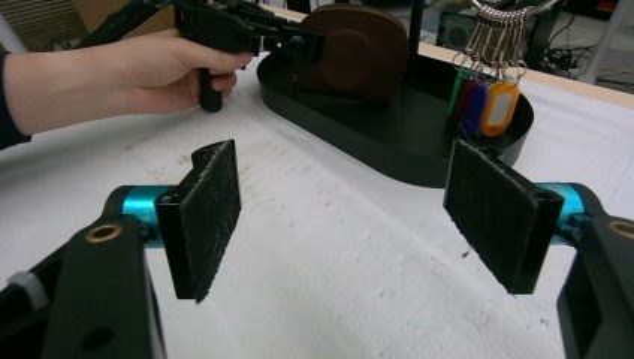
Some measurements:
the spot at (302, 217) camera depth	24.2 centimeters
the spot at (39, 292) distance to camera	6.4 centimeters
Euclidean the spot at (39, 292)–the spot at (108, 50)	28.5 centimeters
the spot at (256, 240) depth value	23.0 centimeters
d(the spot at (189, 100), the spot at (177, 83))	2.3 centimeters
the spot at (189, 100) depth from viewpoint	35.3 centimeters
